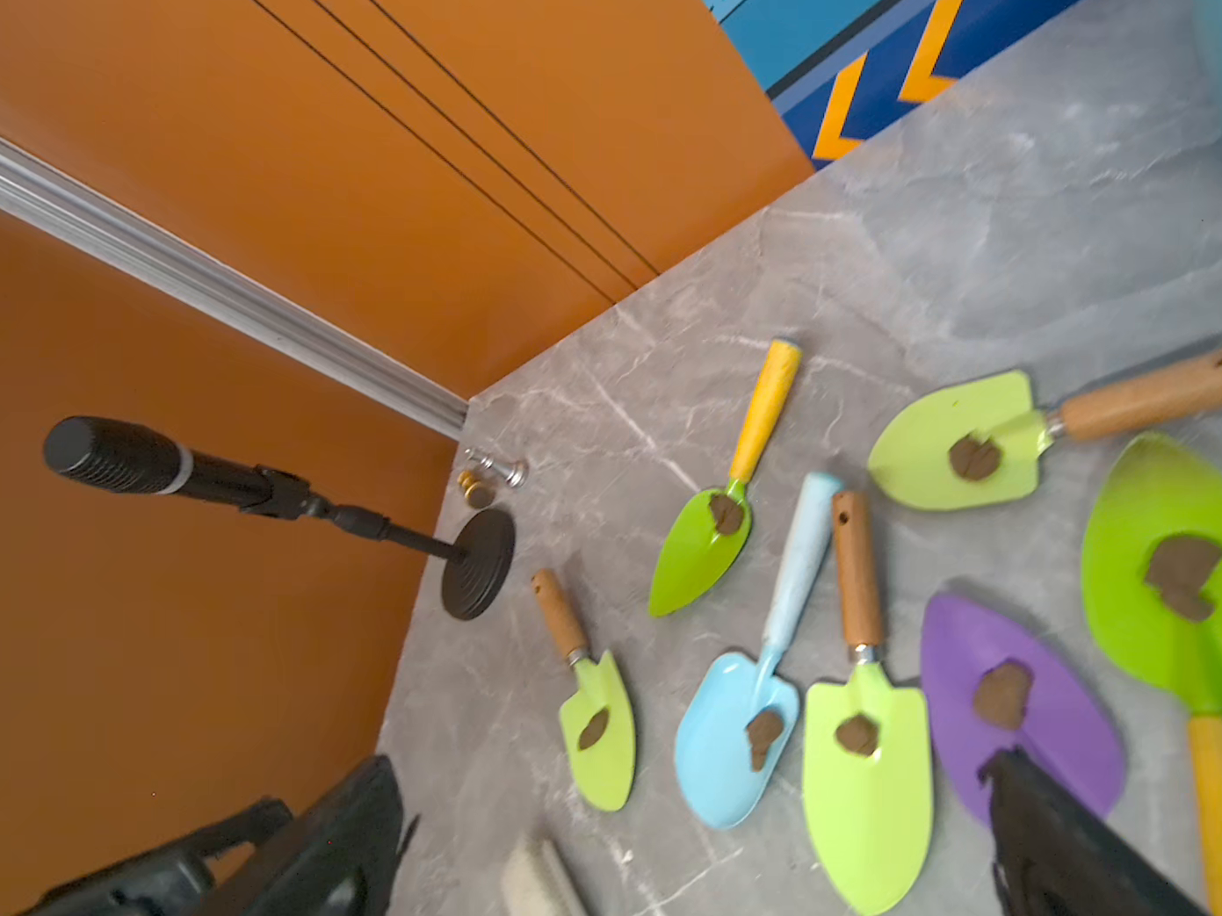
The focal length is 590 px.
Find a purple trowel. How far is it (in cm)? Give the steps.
Position in the image: (997, 676)
Edge pixels: (935, 747), (1077, 677)
Size in pixels = sqrt((1077 - 935)**2 + (747 - 677)**2) = 158 px
Actual size ~ 7.0 cm
Depth = focal length * actual size / size in pixels = 590 * 7.0 / 158 = 26.1 cm
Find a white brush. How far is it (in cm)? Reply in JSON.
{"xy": [546, 914], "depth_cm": 37.7}
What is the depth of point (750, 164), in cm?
55.9
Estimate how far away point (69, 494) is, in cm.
56.1
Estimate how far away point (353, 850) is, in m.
0.083
